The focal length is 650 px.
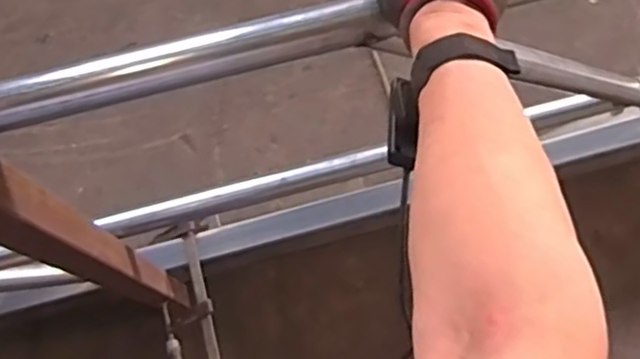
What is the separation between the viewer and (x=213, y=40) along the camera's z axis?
490mm

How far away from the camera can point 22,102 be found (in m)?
0.479

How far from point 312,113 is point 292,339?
0.481 m

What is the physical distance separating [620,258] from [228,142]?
87.0cm

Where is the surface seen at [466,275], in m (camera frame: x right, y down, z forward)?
(0.069, 0.045, 0.316)

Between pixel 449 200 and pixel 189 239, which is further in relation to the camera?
pixel 189 239

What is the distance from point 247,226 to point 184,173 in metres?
0.287

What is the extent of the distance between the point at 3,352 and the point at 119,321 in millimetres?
212

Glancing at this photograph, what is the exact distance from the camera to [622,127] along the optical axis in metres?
1.281

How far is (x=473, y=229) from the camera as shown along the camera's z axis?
1.066ft

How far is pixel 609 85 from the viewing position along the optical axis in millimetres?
894

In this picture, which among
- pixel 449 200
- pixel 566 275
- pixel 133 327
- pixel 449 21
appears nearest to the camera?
pixel 566 275

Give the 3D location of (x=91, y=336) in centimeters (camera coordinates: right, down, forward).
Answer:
(-44.2, 30.2, 126.7)

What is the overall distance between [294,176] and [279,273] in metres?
0.464

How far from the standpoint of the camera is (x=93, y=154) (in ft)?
4.538

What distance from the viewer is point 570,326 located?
282mm

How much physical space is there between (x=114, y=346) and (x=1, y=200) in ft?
2.808

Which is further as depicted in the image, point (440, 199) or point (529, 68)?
point (529, 68)

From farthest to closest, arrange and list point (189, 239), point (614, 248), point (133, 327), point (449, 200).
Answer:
point (614, 248) > point (133, 327) > point (189, 239) > point (449, 200)

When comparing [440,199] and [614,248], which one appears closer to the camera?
[440,199]

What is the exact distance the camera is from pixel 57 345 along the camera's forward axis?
1.246 metres

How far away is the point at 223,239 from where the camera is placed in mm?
1165

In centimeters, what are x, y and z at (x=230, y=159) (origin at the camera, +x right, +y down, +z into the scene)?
(-19.6, -4.5, 141.1)
